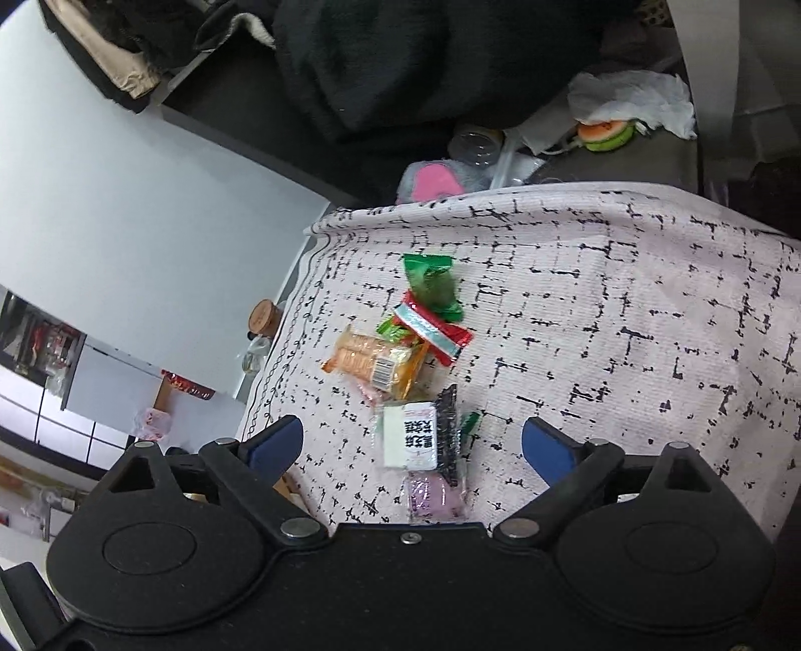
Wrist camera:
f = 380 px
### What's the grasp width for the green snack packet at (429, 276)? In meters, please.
about 0.038 meters

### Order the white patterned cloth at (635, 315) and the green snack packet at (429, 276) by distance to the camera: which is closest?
the white patterned cloth

